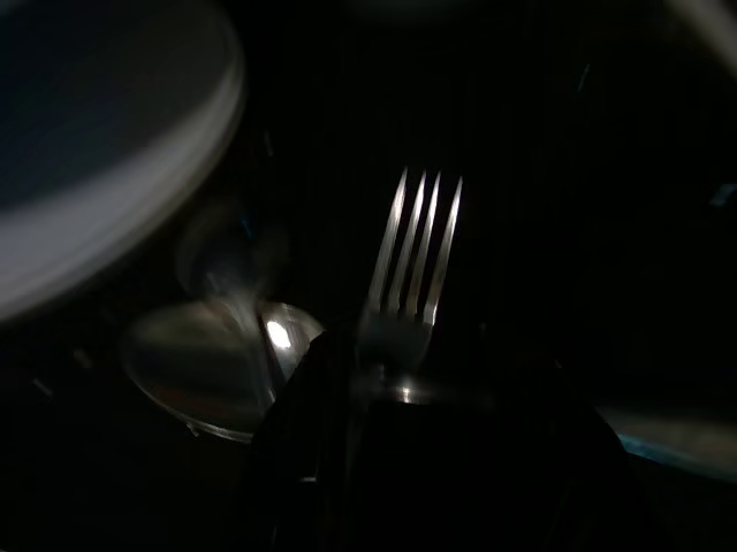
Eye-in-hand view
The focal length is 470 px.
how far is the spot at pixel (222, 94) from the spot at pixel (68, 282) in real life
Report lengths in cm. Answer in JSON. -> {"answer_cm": 10.0}
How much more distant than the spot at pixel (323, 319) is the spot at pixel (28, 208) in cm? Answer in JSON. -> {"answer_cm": 4.7}
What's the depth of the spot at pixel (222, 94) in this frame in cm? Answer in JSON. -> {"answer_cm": 20.3}
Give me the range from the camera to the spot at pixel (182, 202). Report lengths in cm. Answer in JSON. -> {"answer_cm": 19.3}
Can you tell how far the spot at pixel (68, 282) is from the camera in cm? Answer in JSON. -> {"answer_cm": 18.5}
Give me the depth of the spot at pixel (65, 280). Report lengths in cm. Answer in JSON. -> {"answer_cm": 18.3}
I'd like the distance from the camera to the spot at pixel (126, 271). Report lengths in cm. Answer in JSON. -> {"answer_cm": 18.9}
